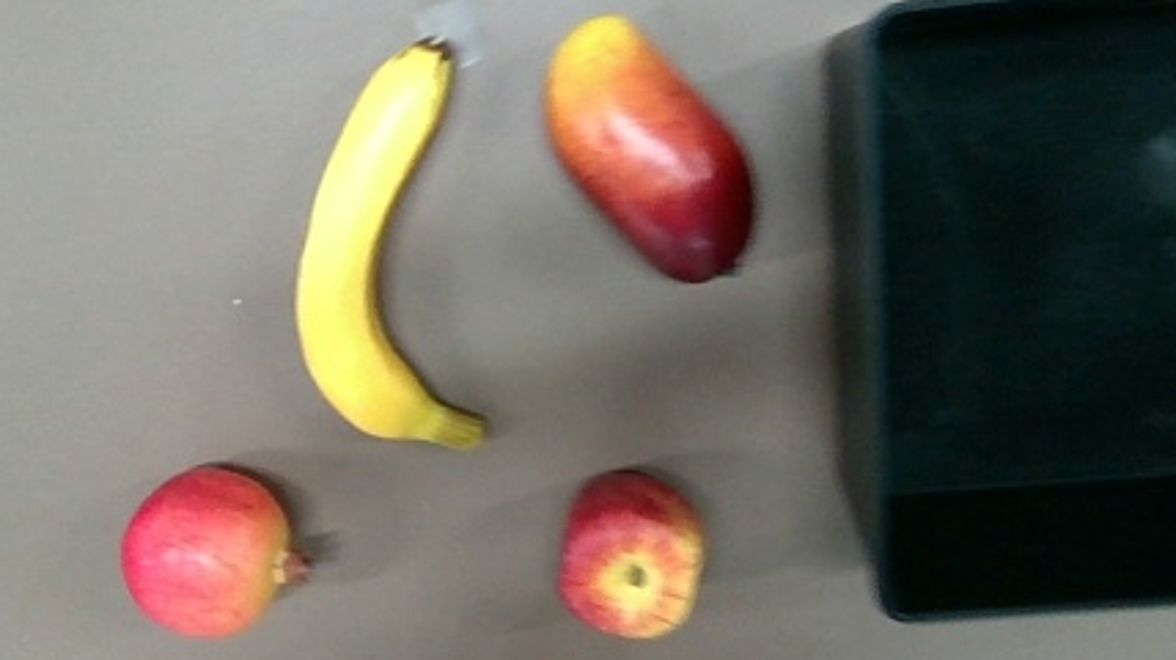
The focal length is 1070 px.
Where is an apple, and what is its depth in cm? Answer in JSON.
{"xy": [633, 556], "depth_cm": 47.2}
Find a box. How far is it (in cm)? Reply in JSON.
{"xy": [1103, 287], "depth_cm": 48.4}
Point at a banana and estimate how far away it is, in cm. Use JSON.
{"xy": [358, 259], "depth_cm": 46.9}
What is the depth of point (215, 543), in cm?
48.0
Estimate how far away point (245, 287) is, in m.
0.51
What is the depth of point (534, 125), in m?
0.48
